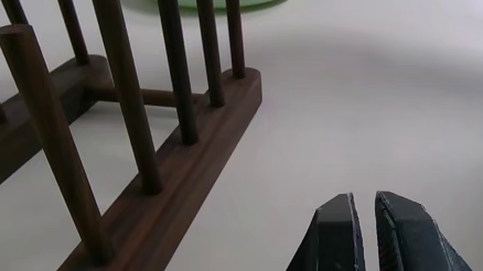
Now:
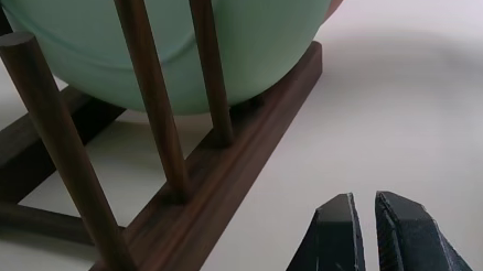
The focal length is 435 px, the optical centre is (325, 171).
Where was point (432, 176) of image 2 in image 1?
hidden
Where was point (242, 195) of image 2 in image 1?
[175, 247]
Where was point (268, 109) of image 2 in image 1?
[205, 148]
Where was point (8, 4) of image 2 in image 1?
out of view
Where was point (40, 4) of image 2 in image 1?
out of view
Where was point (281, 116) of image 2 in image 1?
[221, 154]
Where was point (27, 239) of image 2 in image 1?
out of view
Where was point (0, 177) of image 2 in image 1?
out of view
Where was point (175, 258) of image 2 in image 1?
out of view
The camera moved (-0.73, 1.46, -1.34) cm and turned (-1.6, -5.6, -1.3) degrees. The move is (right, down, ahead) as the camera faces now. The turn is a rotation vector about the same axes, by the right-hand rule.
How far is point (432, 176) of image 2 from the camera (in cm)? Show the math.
Match in image 1: hidden, so can't triangulate
Depth ≈ 21.5 cm
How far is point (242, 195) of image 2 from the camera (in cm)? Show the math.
Match in image 1: (175, 247)
Lens distortion: small
Without the rotation = (175, 247) rotated by (1.6, 5.6, 1.3) degrees = (220, 230)
Disparity in y = 230 - 195 = 35 px
Pixels from centre = 230 - 171 = 59 px
Depth = (focal length · move down - pixels from centre · move ahead) / disparity = (435 · 1.46 - 59 · (-1.34)) / 35 = (635.1 - (-79.06)) / 35 = 714.16 / 35 = 20.4 cm
